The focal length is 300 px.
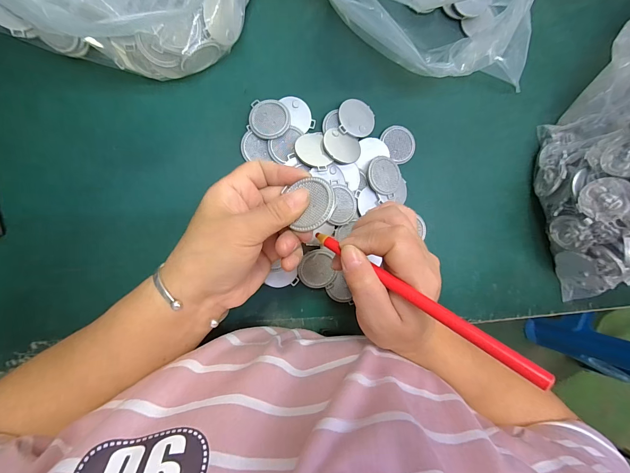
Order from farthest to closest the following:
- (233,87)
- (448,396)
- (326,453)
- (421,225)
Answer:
(421,225) → (233,87) → (448,396) → (326,453)

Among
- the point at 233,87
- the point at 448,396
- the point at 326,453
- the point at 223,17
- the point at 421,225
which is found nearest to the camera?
the point at 326,453

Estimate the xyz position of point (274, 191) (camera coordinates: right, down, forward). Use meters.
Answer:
(-0.031, -0.034, 0.228)

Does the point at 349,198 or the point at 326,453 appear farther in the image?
the point at 349,198

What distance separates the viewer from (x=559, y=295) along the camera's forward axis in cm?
37.2

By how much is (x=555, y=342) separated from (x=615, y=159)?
1.110 metres

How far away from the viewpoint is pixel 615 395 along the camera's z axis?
1154mm

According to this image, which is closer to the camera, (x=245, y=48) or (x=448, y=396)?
(x=448, y=396)

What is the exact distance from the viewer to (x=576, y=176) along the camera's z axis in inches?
11.78

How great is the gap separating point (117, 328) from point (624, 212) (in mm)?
420

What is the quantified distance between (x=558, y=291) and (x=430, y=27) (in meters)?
0.349

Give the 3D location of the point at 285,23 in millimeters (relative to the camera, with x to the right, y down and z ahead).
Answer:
(-30, -216, 307)

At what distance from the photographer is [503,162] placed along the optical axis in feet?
1.155

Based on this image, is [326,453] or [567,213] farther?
[567,213]

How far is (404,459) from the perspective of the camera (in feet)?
0.510

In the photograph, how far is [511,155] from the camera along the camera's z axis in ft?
1.164

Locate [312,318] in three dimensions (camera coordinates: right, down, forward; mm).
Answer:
(-3, 87, 321)

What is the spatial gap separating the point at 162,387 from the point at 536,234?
16.26 inches

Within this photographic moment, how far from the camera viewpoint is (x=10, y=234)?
27.2 centimetres

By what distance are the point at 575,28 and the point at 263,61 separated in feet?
1.244

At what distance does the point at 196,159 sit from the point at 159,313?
0.543 feet

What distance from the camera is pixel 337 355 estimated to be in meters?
0.235

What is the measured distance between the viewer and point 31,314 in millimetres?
278
